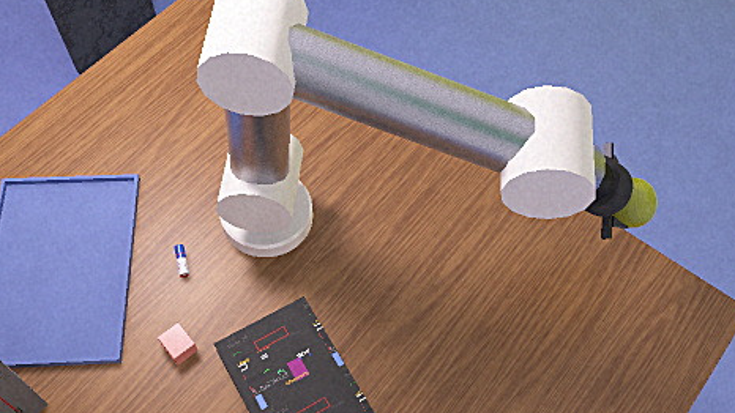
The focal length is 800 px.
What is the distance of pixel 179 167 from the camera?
1.276 m

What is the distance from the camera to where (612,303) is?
1.170m

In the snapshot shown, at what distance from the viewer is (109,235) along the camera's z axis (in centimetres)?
120.8

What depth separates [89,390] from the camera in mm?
1089

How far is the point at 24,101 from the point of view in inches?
95.85

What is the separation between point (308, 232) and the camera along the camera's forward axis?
121.4 cm

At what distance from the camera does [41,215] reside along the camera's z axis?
122.4 centimetres
